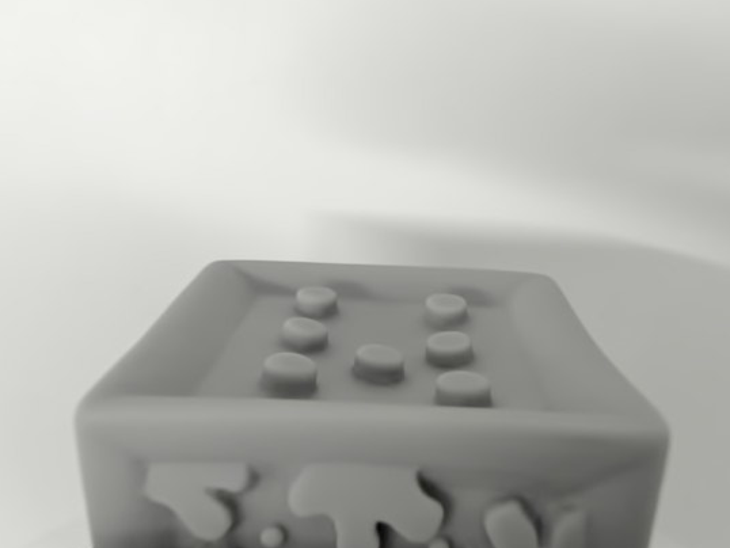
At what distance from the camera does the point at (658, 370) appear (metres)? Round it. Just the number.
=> 0.17
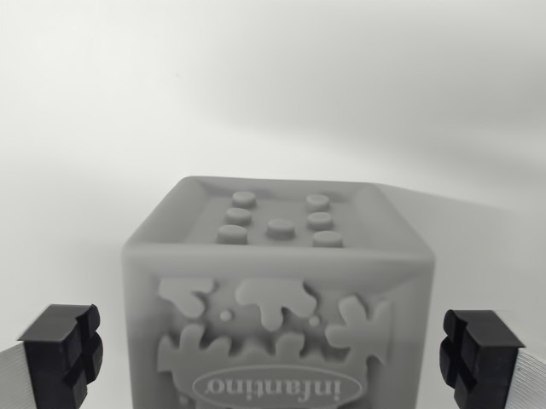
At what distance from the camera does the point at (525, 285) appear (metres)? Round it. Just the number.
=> 0.13
